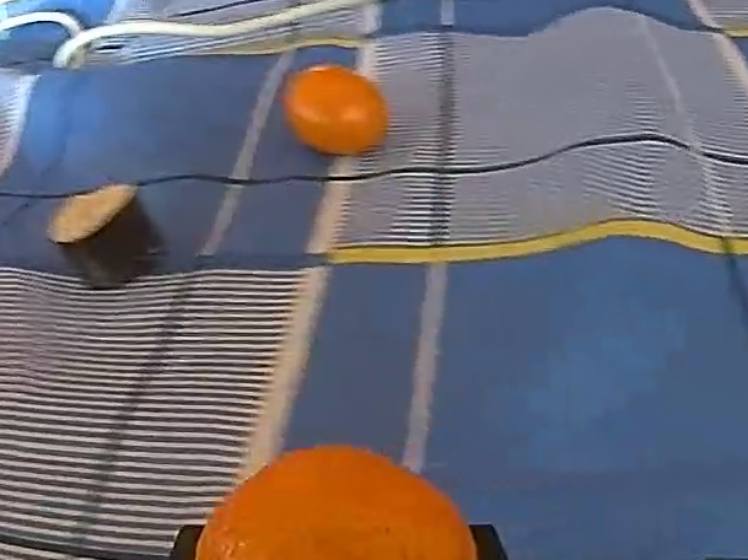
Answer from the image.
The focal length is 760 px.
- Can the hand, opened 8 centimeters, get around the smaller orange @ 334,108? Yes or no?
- yes
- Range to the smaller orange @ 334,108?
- 26.8 centimeters.
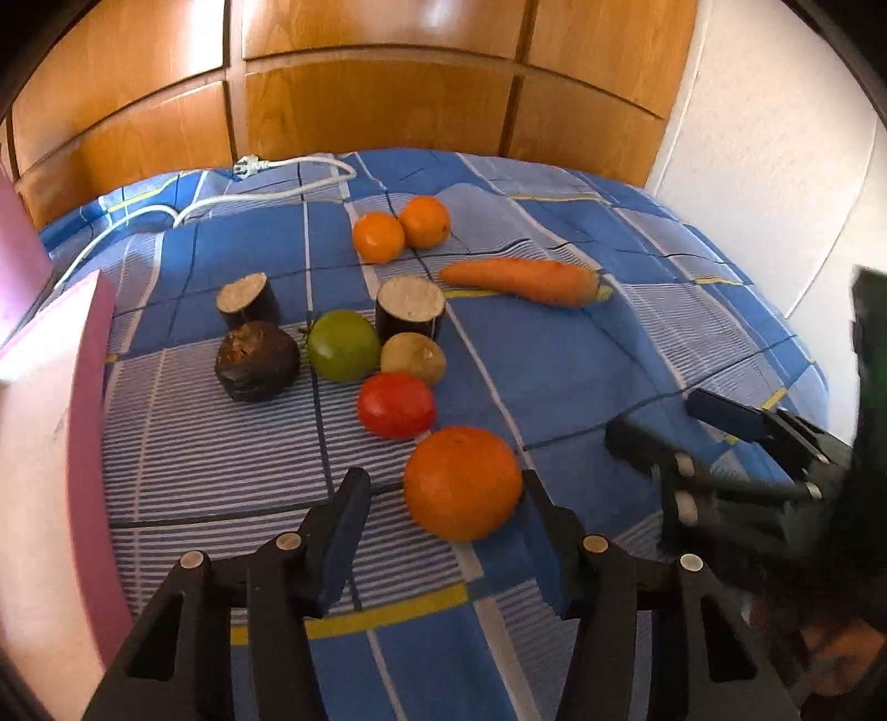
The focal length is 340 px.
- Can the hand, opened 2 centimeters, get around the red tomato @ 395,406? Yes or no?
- no
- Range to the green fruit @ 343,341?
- 13.8 centimeters.
